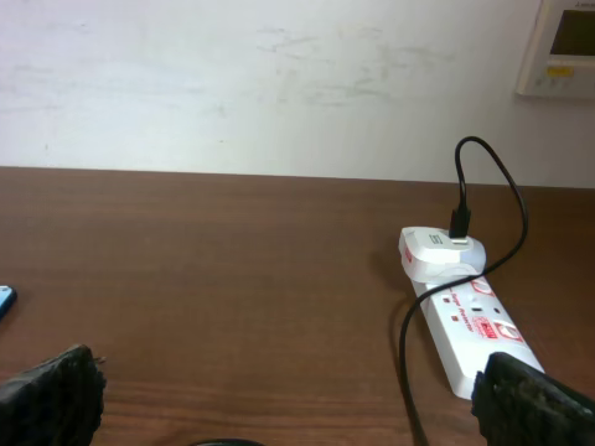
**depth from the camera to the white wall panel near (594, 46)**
53.0cm

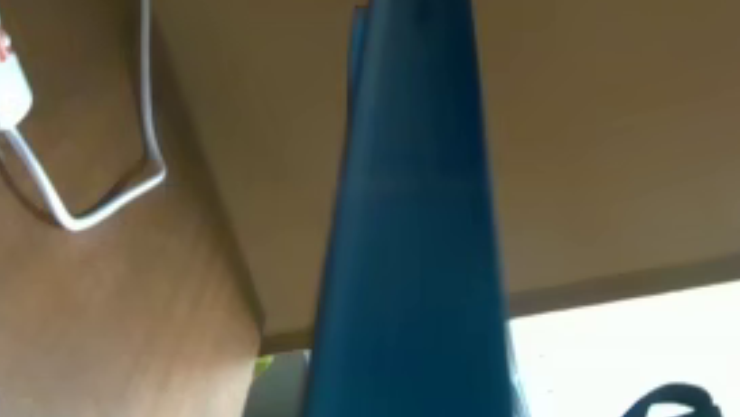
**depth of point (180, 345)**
78.8cm

